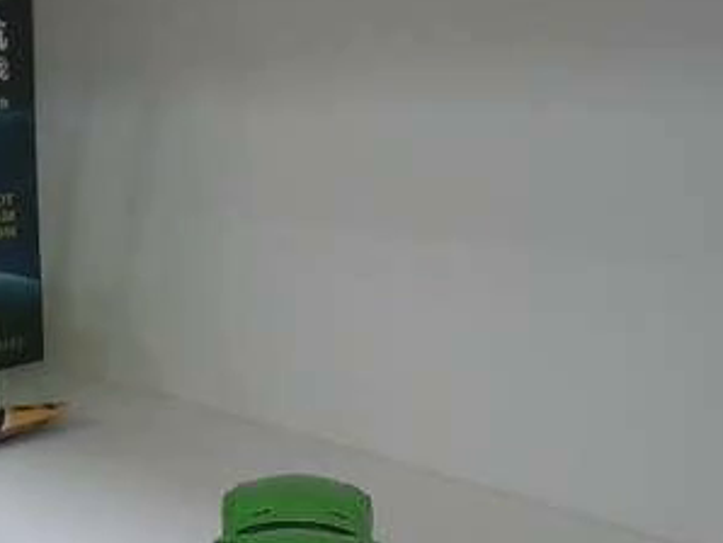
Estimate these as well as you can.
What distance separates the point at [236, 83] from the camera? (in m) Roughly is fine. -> Looks like 0.44 meters.
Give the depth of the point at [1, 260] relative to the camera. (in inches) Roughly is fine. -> Its depth is about 21 inches.
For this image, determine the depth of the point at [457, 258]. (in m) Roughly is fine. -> About 0.38 meters from the camera.
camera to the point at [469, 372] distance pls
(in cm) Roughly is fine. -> It's 38 centimeters away.
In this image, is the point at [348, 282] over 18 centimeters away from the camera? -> yes
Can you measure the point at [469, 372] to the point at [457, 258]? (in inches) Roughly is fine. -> Looks like 2 inches.
